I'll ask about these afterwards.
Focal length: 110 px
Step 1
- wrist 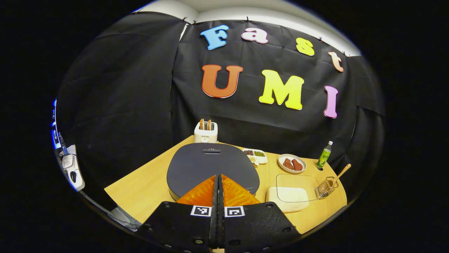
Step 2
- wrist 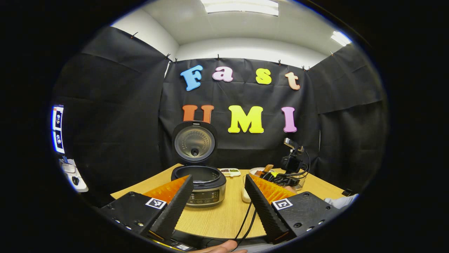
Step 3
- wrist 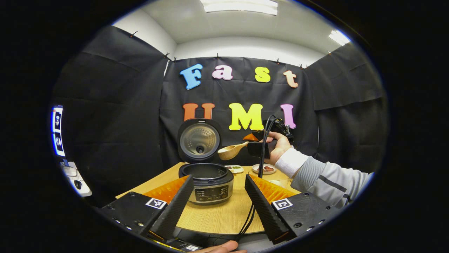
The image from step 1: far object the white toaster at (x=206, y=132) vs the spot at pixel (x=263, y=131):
the spot at pixel (x=263, y=131)
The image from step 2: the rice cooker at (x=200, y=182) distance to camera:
13.1 inches
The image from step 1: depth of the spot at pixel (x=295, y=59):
22.1 inches
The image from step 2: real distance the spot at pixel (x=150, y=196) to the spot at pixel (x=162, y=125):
43.7 inches
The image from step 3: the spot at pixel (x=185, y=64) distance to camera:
42.9 inches
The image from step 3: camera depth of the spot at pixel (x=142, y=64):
27.2 inches
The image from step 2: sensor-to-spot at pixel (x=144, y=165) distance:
31.5 inches
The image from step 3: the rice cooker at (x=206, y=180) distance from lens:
13.2 inches
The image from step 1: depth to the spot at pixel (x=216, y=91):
30.4 inches
